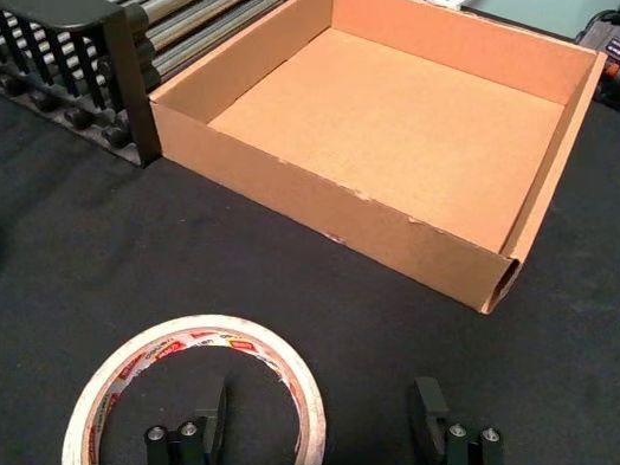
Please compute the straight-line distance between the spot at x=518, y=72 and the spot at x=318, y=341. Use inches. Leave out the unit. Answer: 9.8
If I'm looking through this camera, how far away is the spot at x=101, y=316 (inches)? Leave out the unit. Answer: 7.9
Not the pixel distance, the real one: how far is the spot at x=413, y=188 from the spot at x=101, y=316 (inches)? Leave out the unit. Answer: 6.8
